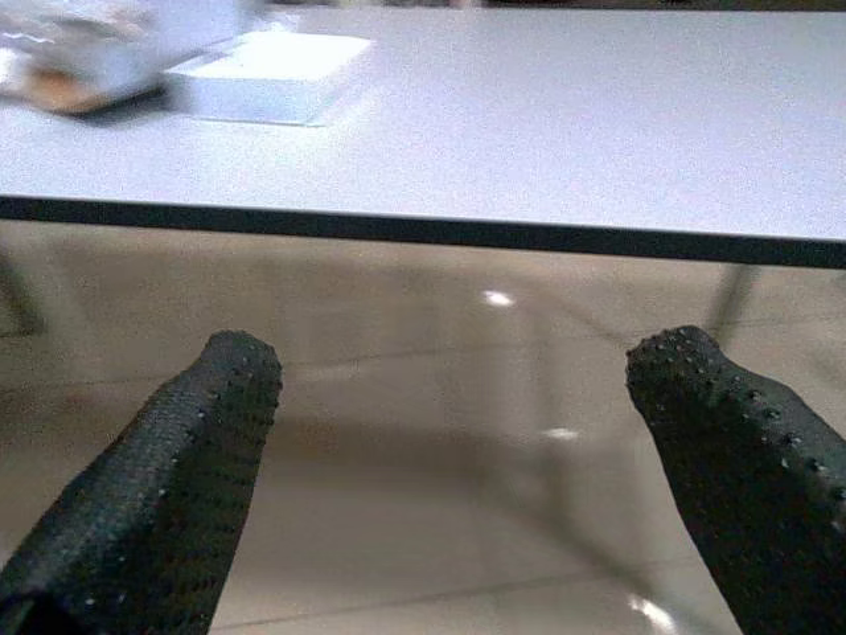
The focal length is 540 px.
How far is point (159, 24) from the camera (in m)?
0.371
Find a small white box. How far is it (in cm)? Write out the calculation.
Position in the image: (266, 58)
Opposite edges: (168, 71), (360, 82)
Size in pixels = sqrt((360 - 168)^2 + (82 - 71)^2) = 192 px
Actual size ≈ 14.6 cm
Depth = focal length * actual size / size in pixels = 540 * 14.6 / 192 = 41.1 cm
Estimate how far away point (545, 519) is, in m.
0.861
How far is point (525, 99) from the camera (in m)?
0.432
